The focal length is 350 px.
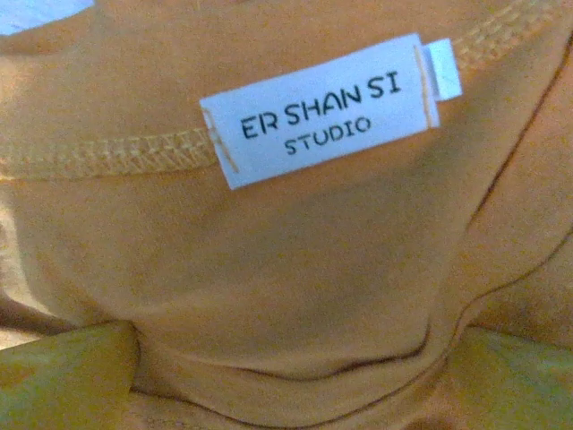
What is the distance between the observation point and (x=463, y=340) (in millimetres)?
85

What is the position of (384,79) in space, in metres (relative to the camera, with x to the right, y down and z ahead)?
(0.021, -0.028, 0.073)

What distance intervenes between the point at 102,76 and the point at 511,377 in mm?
105

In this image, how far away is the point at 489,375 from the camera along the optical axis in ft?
0.24

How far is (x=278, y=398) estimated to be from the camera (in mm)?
93

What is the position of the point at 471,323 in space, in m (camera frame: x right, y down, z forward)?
(0.047, 0.028, 0.088)

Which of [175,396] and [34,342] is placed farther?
[175,396]

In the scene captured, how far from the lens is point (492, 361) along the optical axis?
0.07 m

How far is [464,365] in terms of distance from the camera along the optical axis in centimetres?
8.5

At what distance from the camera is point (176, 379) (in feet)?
0.32

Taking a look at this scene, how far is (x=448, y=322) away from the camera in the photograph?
92mm

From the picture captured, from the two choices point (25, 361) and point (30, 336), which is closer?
point (25, 361)

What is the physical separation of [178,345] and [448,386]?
0.07 m

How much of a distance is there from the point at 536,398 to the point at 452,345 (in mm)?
29

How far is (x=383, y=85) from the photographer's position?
0.07m

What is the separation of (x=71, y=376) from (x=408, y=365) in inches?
3.05

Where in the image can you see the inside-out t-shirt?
[295,270]
